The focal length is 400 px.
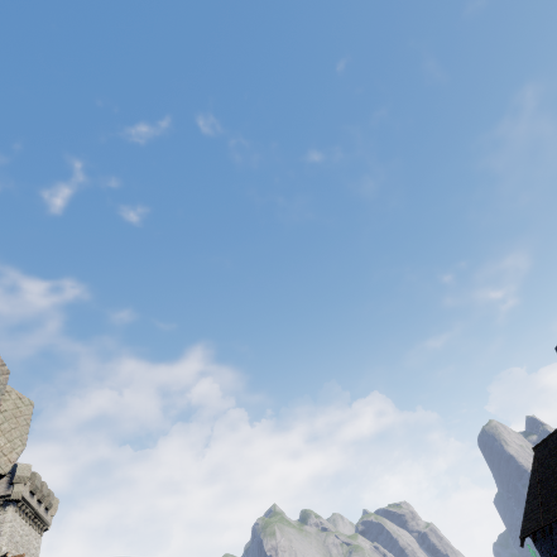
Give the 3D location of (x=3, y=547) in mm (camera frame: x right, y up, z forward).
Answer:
(-23910, -23895, 38399)

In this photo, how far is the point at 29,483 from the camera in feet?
143

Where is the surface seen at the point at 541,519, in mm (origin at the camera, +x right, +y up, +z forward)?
(20670, -18841, 29288)

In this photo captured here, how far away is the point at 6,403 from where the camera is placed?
394 inches

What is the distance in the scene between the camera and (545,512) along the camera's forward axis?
95.7ft

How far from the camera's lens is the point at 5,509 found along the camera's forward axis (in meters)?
40.4

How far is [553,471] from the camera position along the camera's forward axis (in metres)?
29.7

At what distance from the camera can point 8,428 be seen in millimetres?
9695

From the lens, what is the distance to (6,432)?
31.6 feet

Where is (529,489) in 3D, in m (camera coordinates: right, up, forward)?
(21.57, -17.96, 32.04)

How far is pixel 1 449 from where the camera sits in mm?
9362

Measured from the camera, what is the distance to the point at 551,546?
2881 centimetres
